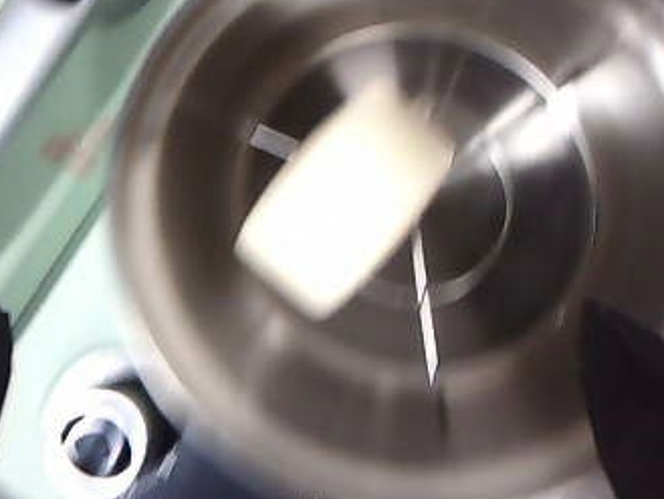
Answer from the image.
Q: Figure out the distance from the fingertips to the smooth bun @ [344, 194]. In mm, please. Tell me briefly.
A: Something like 109 millimeters.
